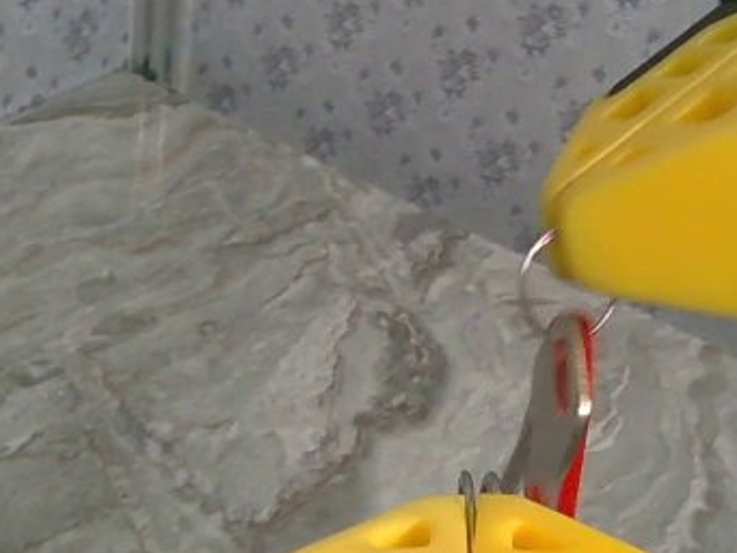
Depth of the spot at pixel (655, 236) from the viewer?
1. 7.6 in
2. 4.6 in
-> 2
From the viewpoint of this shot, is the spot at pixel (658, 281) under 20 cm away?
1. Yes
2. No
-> 1
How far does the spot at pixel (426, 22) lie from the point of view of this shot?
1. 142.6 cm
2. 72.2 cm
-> 2
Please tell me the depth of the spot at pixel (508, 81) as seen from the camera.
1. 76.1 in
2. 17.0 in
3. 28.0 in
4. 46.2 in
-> 3
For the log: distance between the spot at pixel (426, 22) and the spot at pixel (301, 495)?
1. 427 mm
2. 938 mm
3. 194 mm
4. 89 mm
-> 1
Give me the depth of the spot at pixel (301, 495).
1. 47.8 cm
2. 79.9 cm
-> 1
